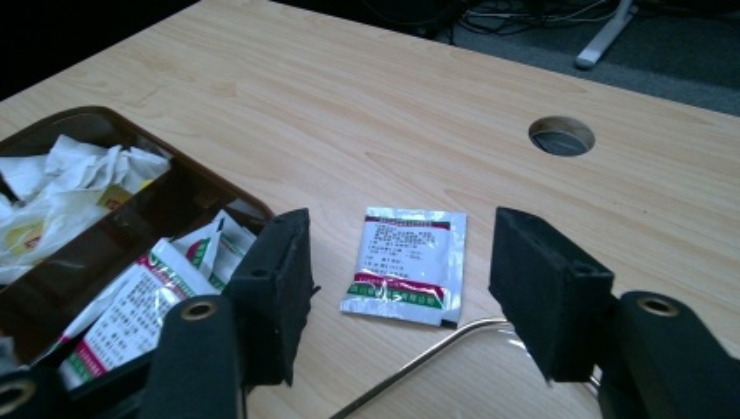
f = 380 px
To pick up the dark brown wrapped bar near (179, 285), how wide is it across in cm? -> I can't spot any dark brown wrapped bar.
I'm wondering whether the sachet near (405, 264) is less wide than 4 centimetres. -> No
